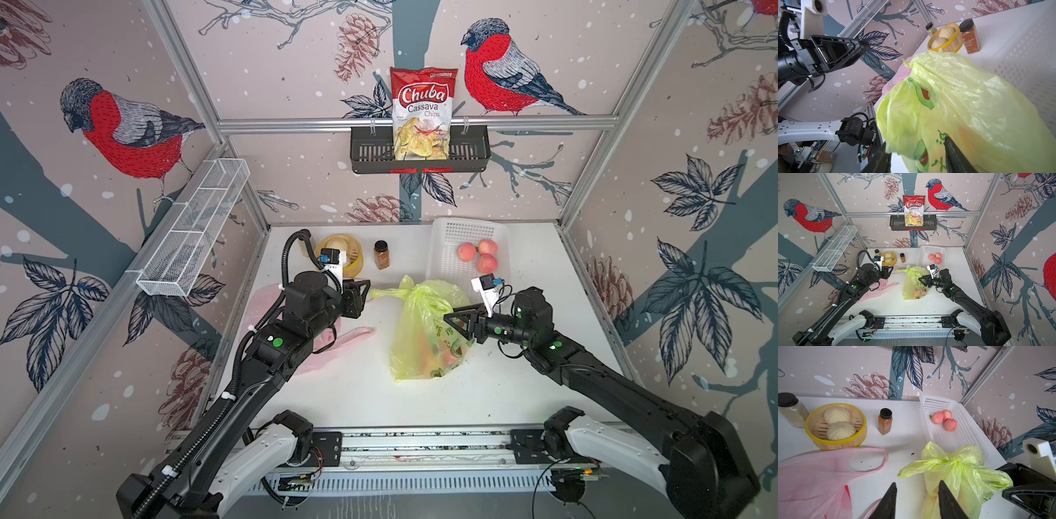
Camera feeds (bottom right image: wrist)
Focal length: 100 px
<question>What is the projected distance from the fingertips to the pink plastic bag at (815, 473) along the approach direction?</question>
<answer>About 12.5 centimeters.</answer>
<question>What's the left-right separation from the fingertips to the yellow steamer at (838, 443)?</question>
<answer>Left by 23.3 centimeters.</answer>
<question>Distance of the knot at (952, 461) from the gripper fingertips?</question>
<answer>About 12.9 centimeters.</answer>
